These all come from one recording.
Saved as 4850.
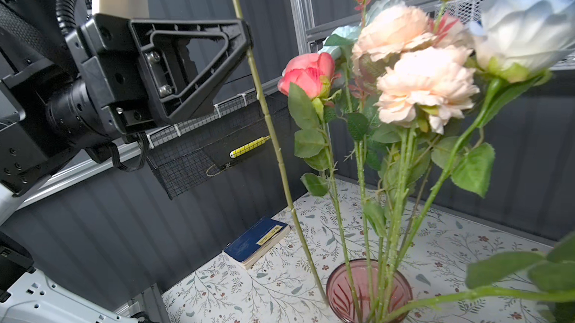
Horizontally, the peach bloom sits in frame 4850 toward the right.
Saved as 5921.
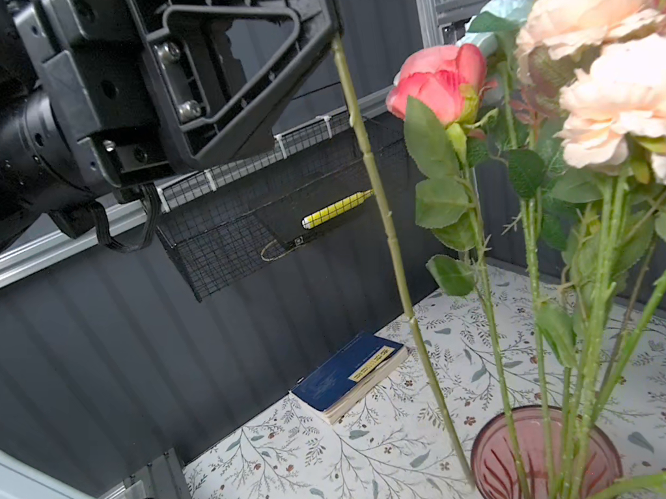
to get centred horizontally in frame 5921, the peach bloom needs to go left.
